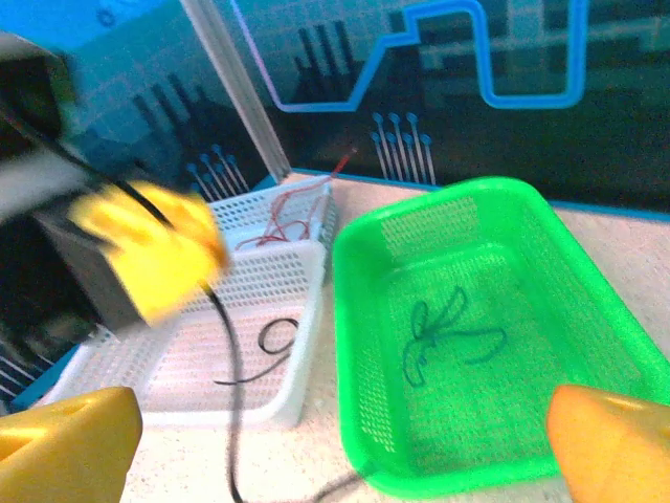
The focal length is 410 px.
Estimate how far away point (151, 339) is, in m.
0.651
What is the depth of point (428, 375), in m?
0.473
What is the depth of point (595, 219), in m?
0.563
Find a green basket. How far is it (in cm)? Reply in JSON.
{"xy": [362, 346], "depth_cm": 46.2}
